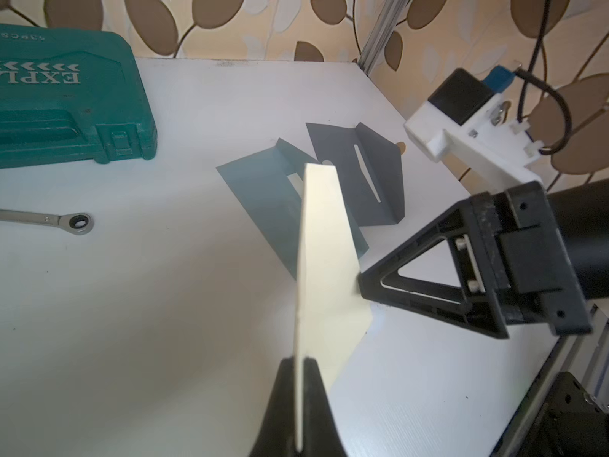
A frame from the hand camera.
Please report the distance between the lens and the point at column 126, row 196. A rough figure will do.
30 cm.
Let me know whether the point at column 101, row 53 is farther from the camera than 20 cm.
yes
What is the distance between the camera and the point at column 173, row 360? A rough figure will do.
I'd estimate 23 cm.
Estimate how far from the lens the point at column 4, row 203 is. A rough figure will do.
The point at column 4, row 203 sits about 25 cm away.
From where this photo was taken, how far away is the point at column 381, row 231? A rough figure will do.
40 cm from the camera.
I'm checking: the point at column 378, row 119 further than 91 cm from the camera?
no
